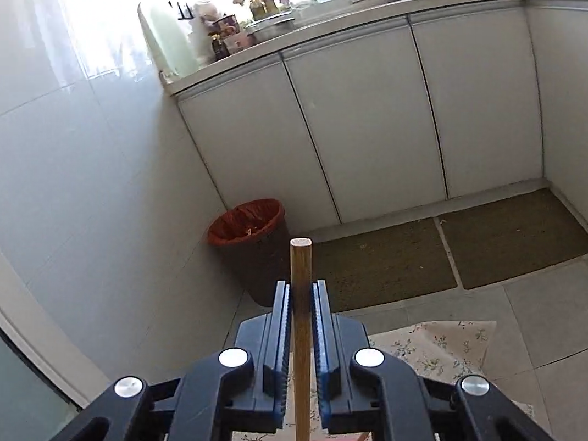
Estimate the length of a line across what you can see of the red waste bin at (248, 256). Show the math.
Real span ≈ 22.3 cm
Edge pixels: (232, 271), (287, 229)
Span in the image = sqrt((287 - 232)^2 + (271 - 229)^2) = 69 px
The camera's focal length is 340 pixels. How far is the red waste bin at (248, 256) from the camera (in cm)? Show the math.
Depth = focal length * real span / span in the image = 340 * 22.3 / 69 = 109.9 cm
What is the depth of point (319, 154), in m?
1.114
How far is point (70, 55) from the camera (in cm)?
62.9
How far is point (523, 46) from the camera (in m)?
0.812
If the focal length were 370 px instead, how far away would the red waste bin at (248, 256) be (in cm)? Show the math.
Depth = focal length * real span / span in the image = 370 * 22.3 / 69 = 119.6 cm
